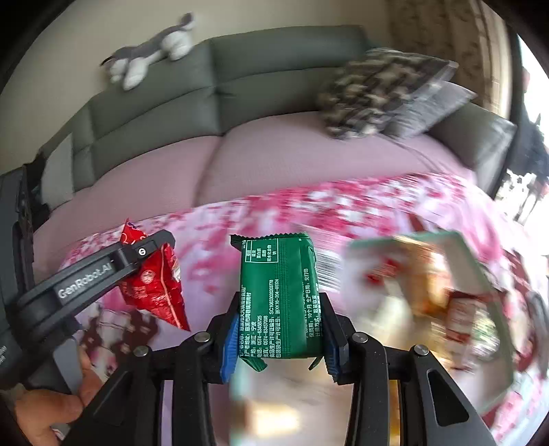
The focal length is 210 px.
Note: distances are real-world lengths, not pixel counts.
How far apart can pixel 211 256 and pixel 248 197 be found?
0.142m

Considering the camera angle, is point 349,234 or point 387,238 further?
point 349,234

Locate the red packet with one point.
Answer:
(154, 288)

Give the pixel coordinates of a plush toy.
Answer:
(151,55)

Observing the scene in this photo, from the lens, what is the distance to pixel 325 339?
8.4 centimetres

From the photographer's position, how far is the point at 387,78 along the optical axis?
0.352m

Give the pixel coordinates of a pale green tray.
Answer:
(480, 274)

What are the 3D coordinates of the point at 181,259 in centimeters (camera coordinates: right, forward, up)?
(-14.4, 29.3, -2.6)

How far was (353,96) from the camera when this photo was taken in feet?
1.402

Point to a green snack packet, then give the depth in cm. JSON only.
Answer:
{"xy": [280, 295], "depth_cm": 10.3}

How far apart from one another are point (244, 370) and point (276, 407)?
0.157 feet

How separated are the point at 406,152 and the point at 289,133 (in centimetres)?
31.7

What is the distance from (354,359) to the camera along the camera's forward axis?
0.070 metres

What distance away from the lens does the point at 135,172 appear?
615 millimetres

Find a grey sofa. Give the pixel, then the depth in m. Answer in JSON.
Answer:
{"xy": [213, 89], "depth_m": 0.737}

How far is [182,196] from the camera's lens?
471mm

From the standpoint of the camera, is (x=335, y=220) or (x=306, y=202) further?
(x=306, y=202)

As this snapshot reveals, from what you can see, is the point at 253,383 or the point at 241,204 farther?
the point at 241,204

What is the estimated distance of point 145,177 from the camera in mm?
563

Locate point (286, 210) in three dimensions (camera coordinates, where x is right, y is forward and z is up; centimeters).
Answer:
(1.3, 32.7, 4.9)

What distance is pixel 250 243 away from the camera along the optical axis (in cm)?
12.1

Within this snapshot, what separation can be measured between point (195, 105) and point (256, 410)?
3.314 ft
